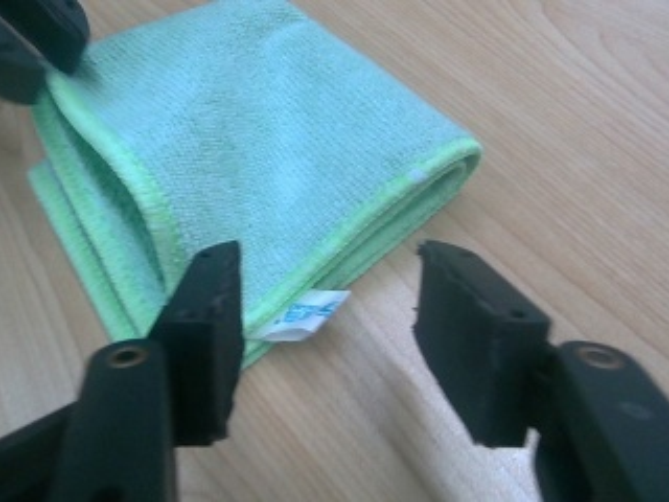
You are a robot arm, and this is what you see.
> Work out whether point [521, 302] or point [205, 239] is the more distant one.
The farther one is point [205, 239].
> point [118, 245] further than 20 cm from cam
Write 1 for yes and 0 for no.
0
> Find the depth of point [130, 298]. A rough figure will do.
It's roughly 14 cm from the lens.
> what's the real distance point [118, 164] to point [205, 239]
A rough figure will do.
About 4 cm.
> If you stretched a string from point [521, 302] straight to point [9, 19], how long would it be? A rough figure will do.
Just about 16 cm.
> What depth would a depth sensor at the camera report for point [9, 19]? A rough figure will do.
The depth is 13 cm.
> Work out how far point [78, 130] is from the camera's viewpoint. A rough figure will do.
Close to 14 cm.
